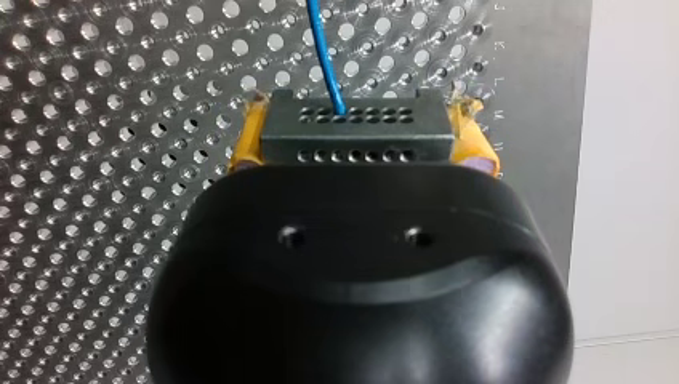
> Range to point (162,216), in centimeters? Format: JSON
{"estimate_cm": 31.3}
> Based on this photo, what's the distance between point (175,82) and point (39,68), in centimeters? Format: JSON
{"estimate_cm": 7.7}
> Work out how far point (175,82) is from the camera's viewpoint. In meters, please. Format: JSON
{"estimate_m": 0.279}
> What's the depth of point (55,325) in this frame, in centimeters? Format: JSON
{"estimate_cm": 34.8}
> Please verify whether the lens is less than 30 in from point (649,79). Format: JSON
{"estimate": false}
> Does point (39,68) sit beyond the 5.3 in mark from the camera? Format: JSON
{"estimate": true}
